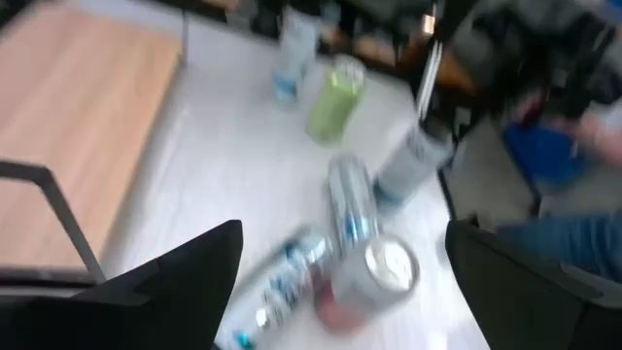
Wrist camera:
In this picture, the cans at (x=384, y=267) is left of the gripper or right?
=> right
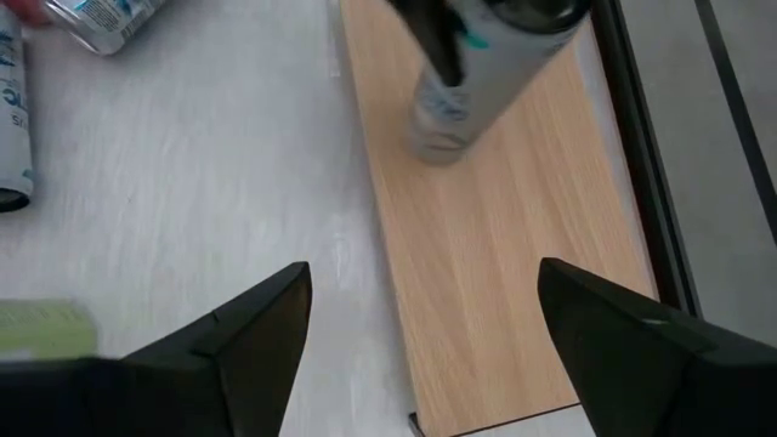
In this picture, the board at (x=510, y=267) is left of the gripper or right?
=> right
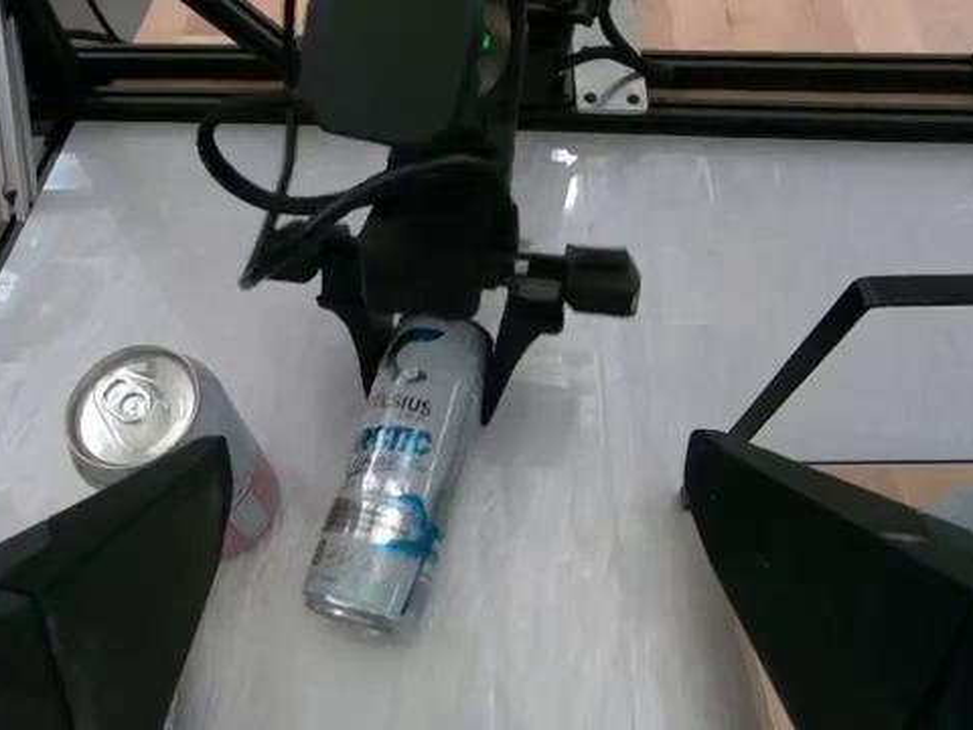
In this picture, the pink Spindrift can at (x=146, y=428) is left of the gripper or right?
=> left
